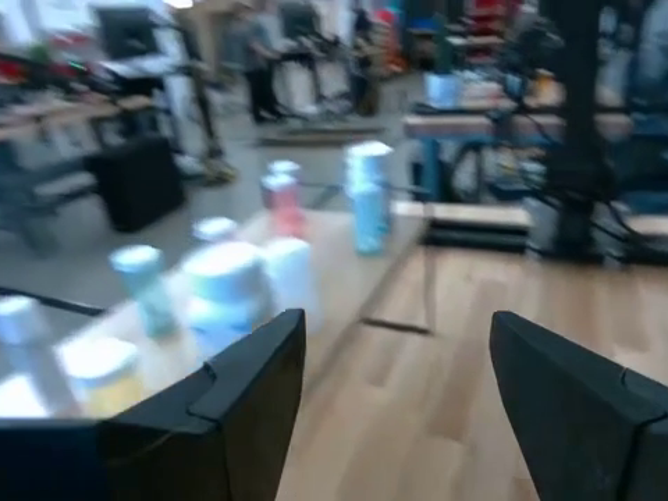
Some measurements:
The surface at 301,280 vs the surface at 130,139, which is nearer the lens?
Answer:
surface at 301,280
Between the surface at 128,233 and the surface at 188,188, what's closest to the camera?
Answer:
surface at 128,233
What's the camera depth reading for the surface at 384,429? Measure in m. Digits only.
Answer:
0.41
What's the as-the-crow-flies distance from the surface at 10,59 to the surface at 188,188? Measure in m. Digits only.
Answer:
1.43
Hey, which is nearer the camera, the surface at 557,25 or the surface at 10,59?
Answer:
surface at 557,25
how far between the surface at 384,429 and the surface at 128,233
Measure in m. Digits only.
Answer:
3.16
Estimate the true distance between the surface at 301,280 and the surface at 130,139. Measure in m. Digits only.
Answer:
3.47
